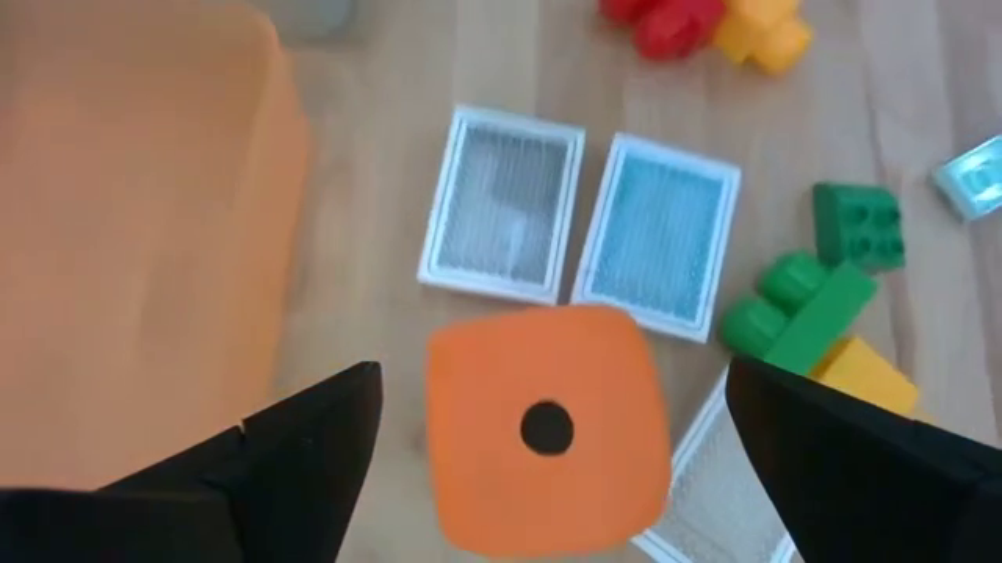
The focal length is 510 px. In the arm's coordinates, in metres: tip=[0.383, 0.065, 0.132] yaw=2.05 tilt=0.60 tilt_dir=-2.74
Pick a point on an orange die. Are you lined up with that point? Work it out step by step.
Orange die: pixel (548, 419)
Where the gripper would land, going straight down: (528, 389)
Offset right in the image ~ 0.007 m
Offset up in the image ~ -0.009 m
Image right, in the arm's axes = (cos(yaw), sin(yaw)) = (cos(2.05), sin(2.05)) = (-0.461, 0.887)
Image up, in the arm's axes = (-sin(yaw), cos(yaw)) = (-0.887, -0.461)
Move = offset right * image right + offset up * image up = 0.007 * (-0.461, 0.887) + (-0.009) * (-0.887, -0.461) = (0.005, 0.010) m
Target = tip + move = (0.383, 0.065) + (0.005, 0.010) = (0.388, 0.075) m
Length of the move = sqrt(0.005**2 + 0.010**2) = 0.011 m
Lined up (within 0.02 m)? 0.011 < 0.02, so yes
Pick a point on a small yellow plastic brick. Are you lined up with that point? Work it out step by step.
Small yellow plastic brick: pixel (854, 369)
Where the gripper would land, going straight down: (528, 389)
Offset right in the image ~ 0.148 m
Offset up in the image ~ 0.011 m
Image right, in the arm's axes = (cos(yaw), sin(yaw)) = (cos(2.05), sin(2.05)) = (-0.461, 0.887)
Image up, in the arm's axes = (-sin(yaw), cos(yaw)) = (-0.887, -0.461)
Move = offset right * image right + offset up * image up = 0.148 * (-0.461, 0.887) + 0.011 * (-0.887, -0.461) = (-0.078, 0.126) m
Target = tip + move = (0.383, 0.065) + (-0.078, 0.126) = (0.305, 0.191) m
Length of the move = sqrt((-0.078)**2 + 0.126**2) = 0.148 m
Lined up (within 0.02 m)? 0.148 >= 0.02, so no
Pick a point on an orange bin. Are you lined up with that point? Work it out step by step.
Orange bin: pixel (154, 139)
Where the gripper would land, going straight down: (528, 389)
Offset right in the image ~ -0.186 m
Offset up in the image ~ 0.130 m
Image right, in the arm's axes = (cos(yaw), sin(yaw)) = (cos(2.05), sin(2.05)) = (-0.461, 0.887)
Image up, in the arm's axes = (-sin(yaw), cos(yaw)) = (-0.887, -0.461)
Move = offset right * image right + offset up * image up = -0.186 * (-0.461, 0.887) + 0.130 * (-0.887, -0.461) = (-0.030, -0.225) m
Target = tip + move = (0.383, 0.065) + (-0.030, -0.225) = (0.353, -0.160) m
Length of the move = sqrt((-0.030)**2 + (-0.225)**2) = 0.227 m
Lined up (within 0.02 m)? 0.227 >= 0.02, so no
